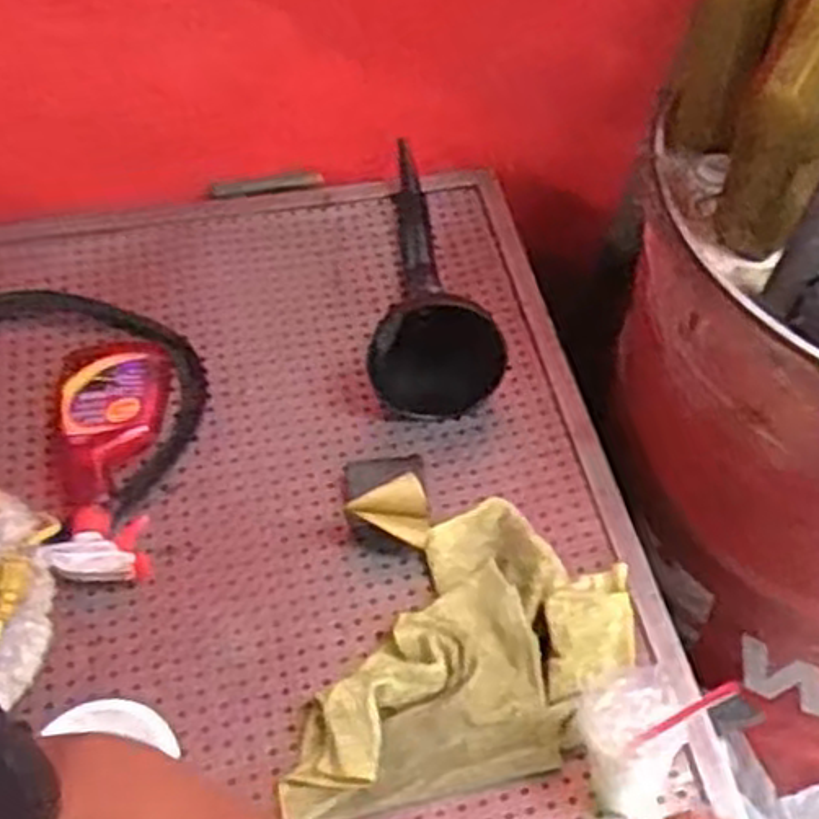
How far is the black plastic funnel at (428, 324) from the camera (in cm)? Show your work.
Edge pixels: (397, 142), (508, 366)
Physical span ≈ 25.3 cm
Span in the image = √((508 - 397)² + (366 - 142)²) = 250 px
Focal length ≈ 1110 px
Distance = focal length · physical span / span in the image = 1110 · 25.3 / 250 = 112.3 cm
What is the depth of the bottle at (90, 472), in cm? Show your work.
Edge pixels: (117, 342), (95, 583)
Physical span ≈ 21.7 cm
Span in the image = √((117 - 95)² + (583 - 342)²) = 242 px
Distance = focal length · physical span / span in the image = 1110 · 21.7 / 242 = 99.5 cm
